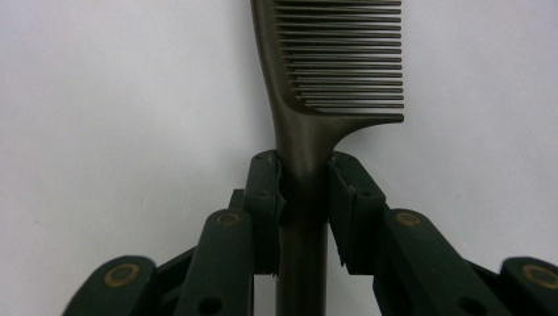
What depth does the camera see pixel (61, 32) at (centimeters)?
10.0 cm.
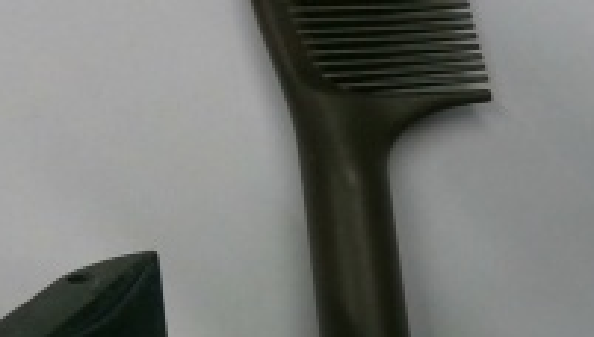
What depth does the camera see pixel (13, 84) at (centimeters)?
15.6 cm.
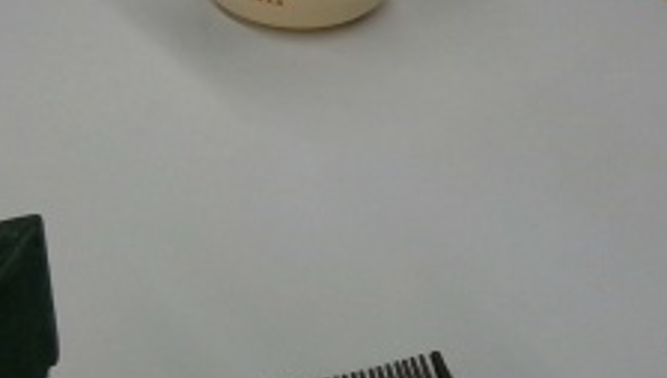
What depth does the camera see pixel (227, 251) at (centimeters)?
22.0 cm.
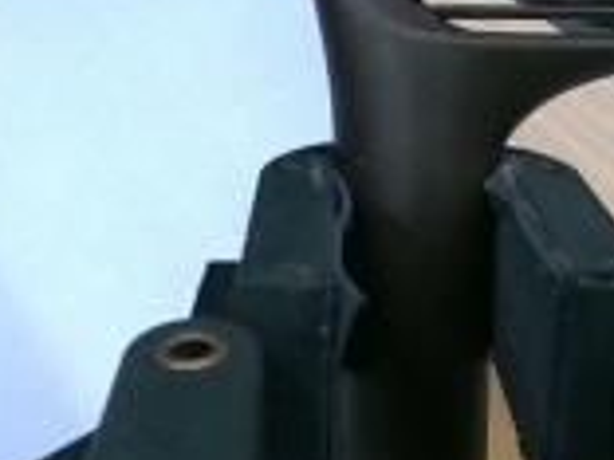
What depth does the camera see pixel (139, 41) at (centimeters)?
37.0 cm.
